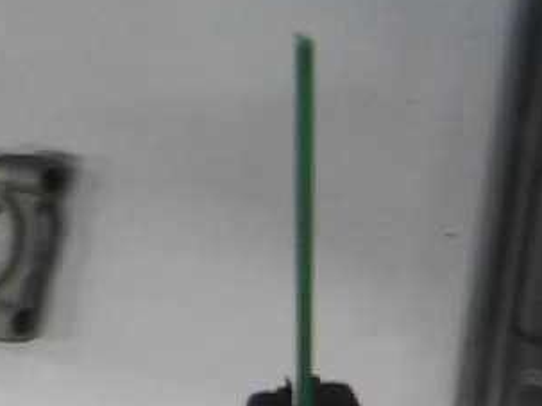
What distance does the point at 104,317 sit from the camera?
24.7 cm

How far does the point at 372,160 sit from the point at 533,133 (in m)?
0.040

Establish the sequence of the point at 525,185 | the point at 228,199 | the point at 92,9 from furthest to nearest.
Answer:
the point at 92,9, the point at 228,199, the point at 525,185

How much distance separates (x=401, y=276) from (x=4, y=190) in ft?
0.403

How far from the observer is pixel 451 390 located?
0.635ft

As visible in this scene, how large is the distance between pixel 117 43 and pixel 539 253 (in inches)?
5.43

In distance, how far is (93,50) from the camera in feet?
0.864

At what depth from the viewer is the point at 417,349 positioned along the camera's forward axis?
19.8cm

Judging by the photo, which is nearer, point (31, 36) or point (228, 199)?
point (228, 199)

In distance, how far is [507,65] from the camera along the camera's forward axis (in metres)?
0.192

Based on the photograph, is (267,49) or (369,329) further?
(267,49)

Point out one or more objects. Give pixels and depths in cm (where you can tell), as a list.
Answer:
- green perforated circuit board [304, 219]
- tray [507, 256]: 18.7 cm

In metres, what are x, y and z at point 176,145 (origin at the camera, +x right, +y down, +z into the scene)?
(-0.026, -0.016, 0.242)

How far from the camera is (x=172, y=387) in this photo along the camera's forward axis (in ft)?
0.761

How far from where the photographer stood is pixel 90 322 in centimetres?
24.9

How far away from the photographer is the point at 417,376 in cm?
19.8

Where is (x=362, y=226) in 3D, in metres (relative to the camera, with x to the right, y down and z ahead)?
(0.022, 0.006, 0.210)

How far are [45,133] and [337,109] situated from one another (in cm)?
9.9
